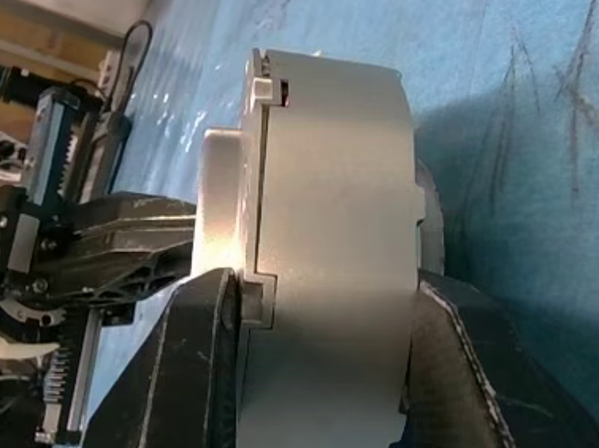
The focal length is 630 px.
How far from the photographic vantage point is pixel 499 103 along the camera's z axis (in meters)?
0.137

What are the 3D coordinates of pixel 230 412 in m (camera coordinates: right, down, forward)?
(-0.008, 0.022, 0.073)

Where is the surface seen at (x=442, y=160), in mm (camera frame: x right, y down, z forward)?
(33, -15, 150)

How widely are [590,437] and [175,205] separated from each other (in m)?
0.133

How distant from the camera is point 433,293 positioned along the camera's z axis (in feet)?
0.279

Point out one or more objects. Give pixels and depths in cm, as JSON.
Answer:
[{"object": "can", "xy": [327, 236], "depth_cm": 9.3}]

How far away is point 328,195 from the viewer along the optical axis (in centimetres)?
9.6

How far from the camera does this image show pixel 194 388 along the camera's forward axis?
6.7 centimetres

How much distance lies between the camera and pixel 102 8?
1.148 m

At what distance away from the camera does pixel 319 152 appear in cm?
9.9

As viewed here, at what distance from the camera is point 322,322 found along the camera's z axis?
8.9cm

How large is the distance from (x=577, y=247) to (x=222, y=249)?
6.0 cm

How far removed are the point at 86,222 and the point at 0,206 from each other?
2.7 cm

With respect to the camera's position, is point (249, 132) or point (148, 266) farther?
point (148, 266)

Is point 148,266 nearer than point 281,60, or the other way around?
point 281,60

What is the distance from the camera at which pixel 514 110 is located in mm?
132

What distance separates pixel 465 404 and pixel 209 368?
1.13 inches

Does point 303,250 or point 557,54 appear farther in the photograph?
point 557,54
